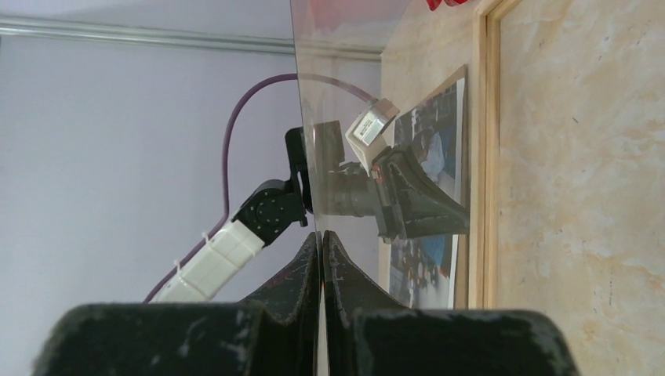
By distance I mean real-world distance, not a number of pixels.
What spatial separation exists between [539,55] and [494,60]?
2.59 inches

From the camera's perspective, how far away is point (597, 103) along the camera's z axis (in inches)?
9.25

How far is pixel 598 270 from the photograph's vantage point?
0.750 ft

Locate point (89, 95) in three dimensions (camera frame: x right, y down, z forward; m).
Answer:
(-0.595, -0.232, 0.818)

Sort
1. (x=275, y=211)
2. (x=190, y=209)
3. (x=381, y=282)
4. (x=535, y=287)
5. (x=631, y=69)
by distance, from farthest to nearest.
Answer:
1. (x=190, y=209)
2. (x=381, y=282)
3. (x=275, y=211)
4. (x=535, y=287)
5. (x=631, y=69)

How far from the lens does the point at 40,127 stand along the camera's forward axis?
800mm

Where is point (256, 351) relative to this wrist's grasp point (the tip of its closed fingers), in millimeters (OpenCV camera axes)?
(-4, -5, -116)

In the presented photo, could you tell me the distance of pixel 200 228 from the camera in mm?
830

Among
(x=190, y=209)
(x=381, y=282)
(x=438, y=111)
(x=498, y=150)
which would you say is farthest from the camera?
(x=190, y=209)

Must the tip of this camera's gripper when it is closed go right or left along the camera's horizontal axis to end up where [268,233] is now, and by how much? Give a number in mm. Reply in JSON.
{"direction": "left", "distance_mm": 76}

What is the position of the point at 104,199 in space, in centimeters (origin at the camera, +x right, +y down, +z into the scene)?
(-54.9, 2.2, 80.8)

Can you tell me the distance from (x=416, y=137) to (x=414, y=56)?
0.525ft

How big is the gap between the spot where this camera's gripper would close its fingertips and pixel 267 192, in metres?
0.276

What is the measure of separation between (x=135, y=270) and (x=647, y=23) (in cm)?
94.4

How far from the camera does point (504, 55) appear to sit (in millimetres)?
345

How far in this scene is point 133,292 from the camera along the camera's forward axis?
80.2cm

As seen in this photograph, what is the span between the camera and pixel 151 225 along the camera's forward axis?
2.681 ft

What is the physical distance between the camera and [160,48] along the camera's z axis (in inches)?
33.35

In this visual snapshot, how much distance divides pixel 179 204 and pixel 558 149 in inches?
31.19

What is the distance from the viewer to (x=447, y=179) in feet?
1.492

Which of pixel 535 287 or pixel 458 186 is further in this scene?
pixel 458 186

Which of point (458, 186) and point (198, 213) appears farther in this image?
point (198, 213)

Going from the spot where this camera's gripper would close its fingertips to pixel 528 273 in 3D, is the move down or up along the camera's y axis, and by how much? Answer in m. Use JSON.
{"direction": "down", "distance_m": 0.053}

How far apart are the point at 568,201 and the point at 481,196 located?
0.345 feet

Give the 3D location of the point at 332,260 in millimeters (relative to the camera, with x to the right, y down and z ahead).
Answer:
(0, 22, 105)

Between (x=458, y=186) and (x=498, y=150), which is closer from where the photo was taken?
(x=498, y=150)

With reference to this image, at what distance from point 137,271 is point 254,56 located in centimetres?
60.9
